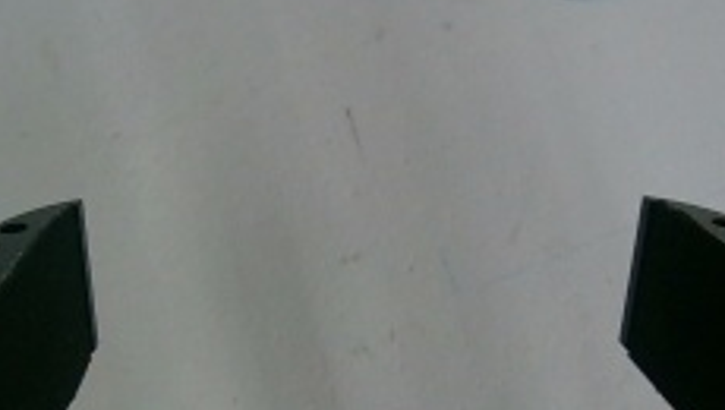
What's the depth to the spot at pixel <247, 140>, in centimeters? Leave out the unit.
20.7
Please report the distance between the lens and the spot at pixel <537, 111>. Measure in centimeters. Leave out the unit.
22.5
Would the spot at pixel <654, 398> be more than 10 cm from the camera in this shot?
yes
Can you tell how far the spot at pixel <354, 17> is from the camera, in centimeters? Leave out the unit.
21.6
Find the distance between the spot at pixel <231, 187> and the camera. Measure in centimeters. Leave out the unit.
20.5
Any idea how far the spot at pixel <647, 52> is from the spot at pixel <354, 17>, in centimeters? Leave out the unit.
9.7
